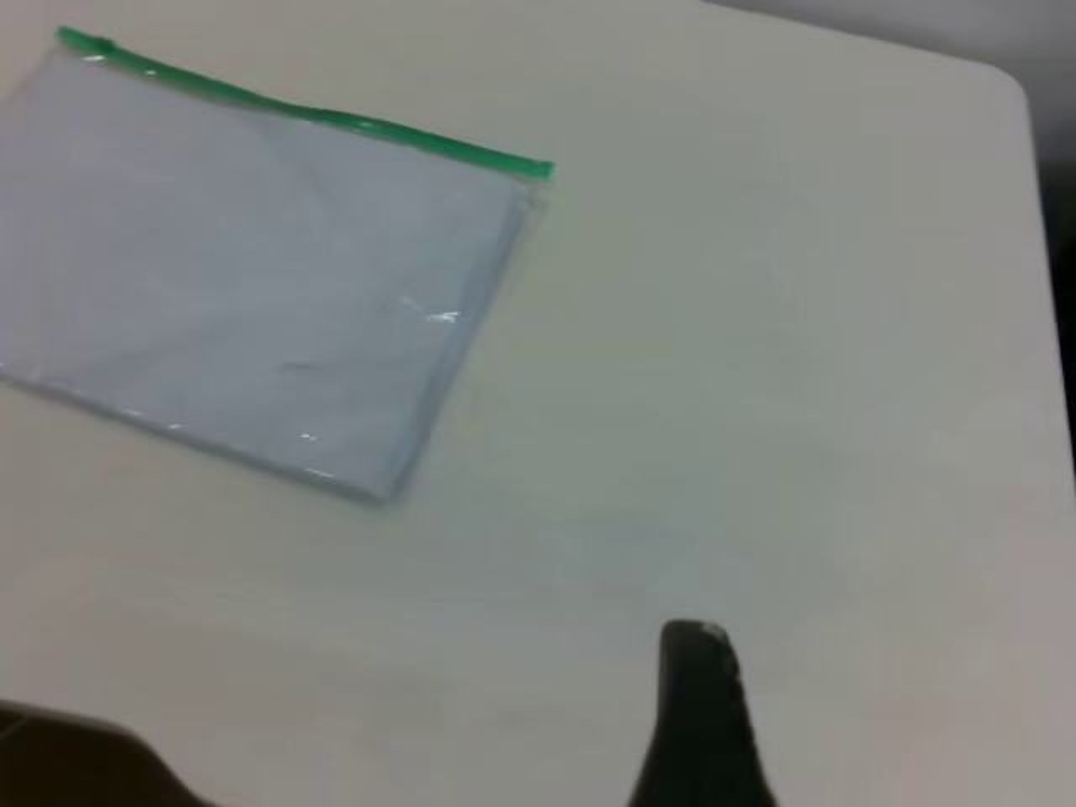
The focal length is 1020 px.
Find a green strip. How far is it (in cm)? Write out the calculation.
Position in the image: (84, 42)
Edge pixels: (57, 39), (548, 176)
Size in pixels = √((548 - 57)² + (176 - 39)²) = 510 px
True size ≈ 31.4 cm
Distance from the camera = focal length · true size / size in pixels = 1020 · 31.4 / 510 = 62.8 cm
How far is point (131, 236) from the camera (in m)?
0.566
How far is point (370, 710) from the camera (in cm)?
45.3
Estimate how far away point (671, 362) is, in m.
0.565
